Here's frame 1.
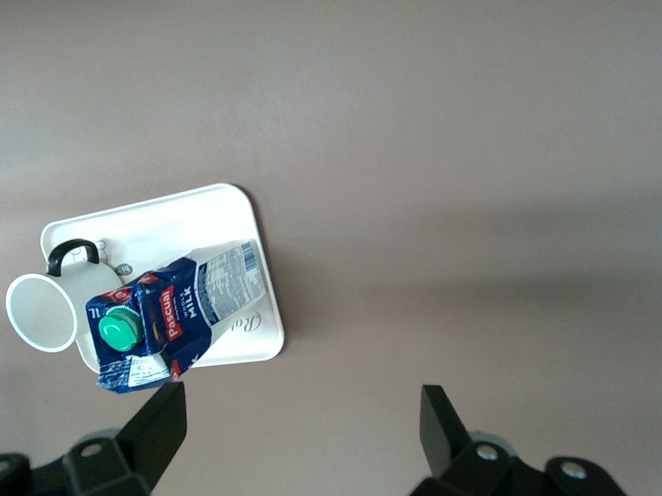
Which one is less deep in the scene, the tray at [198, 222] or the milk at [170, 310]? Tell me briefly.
The milk sits closer.

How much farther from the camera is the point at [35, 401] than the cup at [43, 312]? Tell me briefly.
That's about 11.9 cm.

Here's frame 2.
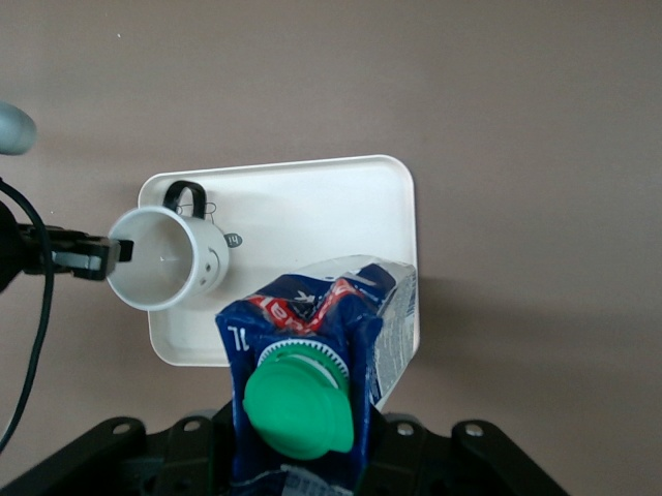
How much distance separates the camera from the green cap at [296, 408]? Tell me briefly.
11.4 cm, roughly.

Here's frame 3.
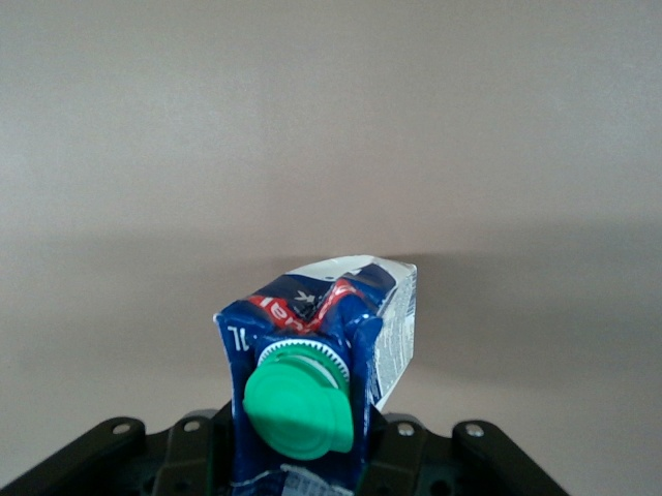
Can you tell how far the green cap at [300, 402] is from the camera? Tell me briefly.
11.3 cm, roughly.

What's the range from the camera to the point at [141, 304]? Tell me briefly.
It's 35.0 cm away.

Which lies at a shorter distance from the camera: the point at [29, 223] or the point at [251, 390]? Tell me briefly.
The point at [251, 390], by the look of it.

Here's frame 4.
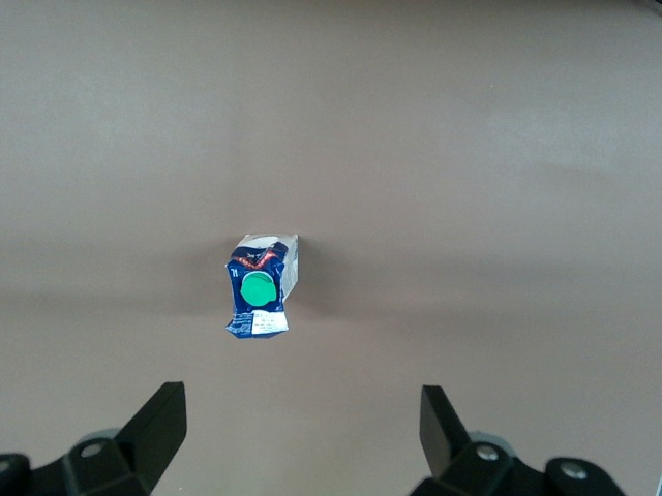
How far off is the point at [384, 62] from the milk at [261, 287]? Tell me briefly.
Around 34.9 cm, point to point.

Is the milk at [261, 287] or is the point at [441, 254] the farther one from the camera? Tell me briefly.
My answer is the point at [441, 254].

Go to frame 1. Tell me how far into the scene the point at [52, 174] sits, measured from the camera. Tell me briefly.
51.0 cm or so.

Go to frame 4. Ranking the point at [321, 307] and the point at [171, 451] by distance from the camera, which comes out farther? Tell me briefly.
The point at [321, 307] is deeper.

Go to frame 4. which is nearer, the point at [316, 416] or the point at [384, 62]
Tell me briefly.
It looks like the point at [384, 62] is nearer.

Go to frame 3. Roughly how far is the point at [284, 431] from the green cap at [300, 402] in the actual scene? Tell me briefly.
Roughly 1.2 cm.

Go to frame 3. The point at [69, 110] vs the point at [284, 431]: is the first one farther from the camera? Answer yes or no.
Yes.

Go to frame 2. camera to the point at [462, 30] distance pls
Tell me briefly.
I'd estimate 39.2 cm.

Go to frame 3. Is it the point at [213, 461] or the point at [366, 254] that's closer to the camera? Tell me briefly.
That's the point at [213, 461].

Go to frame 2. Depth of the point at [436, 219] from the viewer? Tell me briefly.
Around 40.8 cm.

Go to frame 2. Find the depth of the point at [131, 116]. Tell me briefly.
46.1 cm, roughly.

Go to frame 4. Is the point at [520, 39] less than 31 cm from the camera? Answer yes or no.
No.

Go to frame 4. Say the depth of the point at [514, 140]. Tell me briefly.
The depth is 56.0 cm.

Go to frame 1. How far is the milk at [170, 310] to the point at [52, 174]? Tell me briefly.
Straight line: 32.3 cm.

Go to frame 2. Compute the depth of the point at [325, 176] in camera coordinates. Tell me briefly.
It's 42.2 cm away.

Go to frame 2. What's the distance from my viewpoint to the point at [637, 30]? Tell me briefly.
Somewhere near 36.5 cm.

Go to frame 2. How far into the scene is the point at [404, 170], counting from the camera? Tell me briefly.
I'd estimate 40.2 cm.

